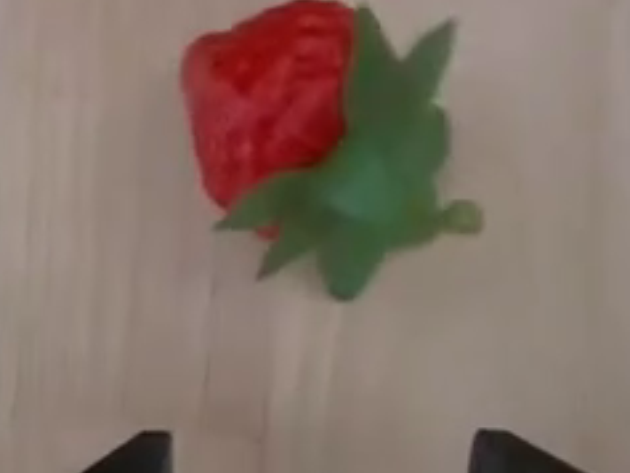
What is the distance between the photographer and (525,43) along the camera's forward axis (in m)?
0.134

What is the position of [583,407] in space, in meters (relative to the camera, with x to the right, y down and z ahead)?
(0.039, 0.025, 0.127)

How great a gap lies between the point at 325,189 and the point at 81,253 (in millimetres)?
46

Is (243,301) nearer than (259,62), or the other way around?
(259,62)

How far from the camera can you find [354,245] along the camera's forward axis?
124 millimetres

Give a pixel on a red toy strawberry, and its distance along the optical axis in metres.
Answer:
[315, 118], 0.105 metres

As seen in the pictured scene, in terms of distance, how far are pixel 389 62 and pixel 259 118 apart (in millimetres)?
20

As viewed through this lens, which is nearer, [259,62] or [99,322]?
[259,62]

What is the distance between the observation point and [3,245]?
13.4cm

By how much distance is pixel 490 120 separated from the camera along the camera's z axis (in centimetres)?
13.3

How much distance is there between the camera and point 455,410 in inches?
5.02

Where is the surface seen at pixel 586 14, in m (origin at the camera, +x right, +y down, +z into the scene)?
(0.039, -0.032, 0.134)

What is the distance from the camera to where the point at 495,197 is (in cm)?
13.1

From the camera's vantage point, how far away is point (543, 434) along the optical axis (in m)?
0.127

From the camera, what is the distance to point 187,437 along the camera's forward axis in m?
0.129

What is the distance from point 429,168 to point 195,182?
0.118 feet

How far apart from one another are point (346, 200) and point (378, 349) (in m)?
0.030
